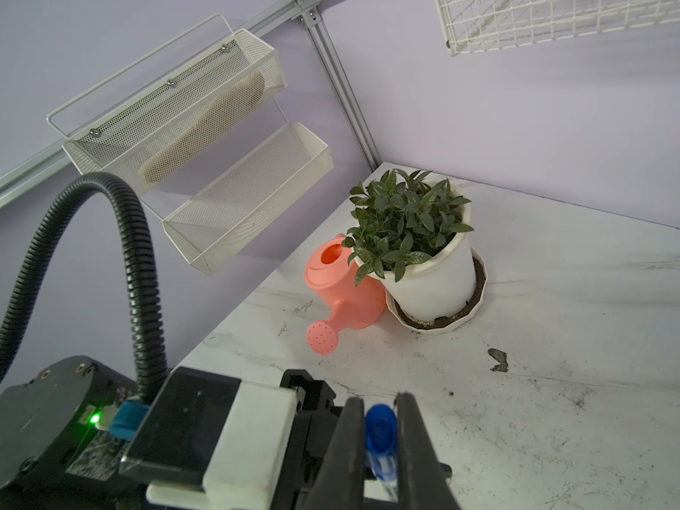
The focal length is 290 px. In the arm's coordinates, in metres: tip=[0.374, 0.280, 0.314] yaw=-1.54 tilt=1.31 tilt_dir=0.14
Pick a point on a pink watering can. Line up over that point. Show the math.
Pink watering can: at (355, 303)
Spot straight below the gripper: below the image
Error right in the image ≈ -0.130 m
Error up in the image ≈ 0.235 m
Image right, in the arm's axes = (cos(yaw), sin(yaw)) = (cos(-1.54), sin(-1.54)) = (0.031, -1.000)
Image up, in the arm's axes = (-sin(yaw), cos(yaw)) = (1.000, 0.031)
Move = error right × image right + error up × image up = -0.130 × (0.031, -1.000) + 0.235 × (1.000, 0.031) = (0.231, 0.137) m
New position = tip + move = (0.374, 0.280) + (0.231, 0.137) = (0.605, 0.417) m
Length of the move = √(0.231² + 0.137²) = 0.269 m
Already lined up (within 0.02 m)? 0.269 ≥ 0.02, so no
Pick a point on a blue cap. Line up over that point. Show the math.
Blue cap: at (381, 418)
Spot straight below the gripper: below the image
Error right in the image ≈ 0.005 m
Error up in the image ≈ -0.006 m, after correcting for the viewing angle (in raw pixels, the point is above the landing spot)
Image right, in the arm's axes = (cos(yaw), sin(yaw)) = (cos(-1.54), sin(-1.54)) = (0.031, -1.000)
Image up, in the arm's axes = (-sin(yaw), cos(yaw)) = (1.000, 0.031)
Move = error right × image right + error up × image up = 0.005 × (0.031, -1.000) + (-0.006) × (1.000, 0.031) = (-0.006, -0.005) m
New position = tip + move = (0.374, 0.280) + (-0.006, -0.005) = (0.368, 0.275) m
Length of the move = √((-0.006)² + (-0.005)²) = 0.008 m
Already lined up (within 0.02 m)? 0.008 < 0.02, so yes
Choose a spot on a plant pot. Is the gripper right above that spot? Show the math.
Plant pot: at (434, 289)
Spot straight below the gripper: below the image
Error right in the image ≈ -0.004 m
Error up in the image ≈ 0.202 m
Image right, in the arm's axes = (cos(yaw), sin(yaw)) = (cos(-1.54), sin(-1.54)) = (0.031, -1.000)
Image up, in the arm's axes = (-sin(yaw), cos(yaw)) = (1.000, 0.031)
Move = error right × image right + error up × image up = -0.004 × (0.031, -1.000) + 0.202 × (1.000, 0.031) = (0.202, 0.010) m
New position = tip + move = (0.374, 0.280) + (0.202, 0.010) = (0.576, 0.290) m
Length of the move = √(0.202² + 0.010²) = 0.202 m
Lined up (within 0.02 m)? 0.202 ≥ 0.02, so no
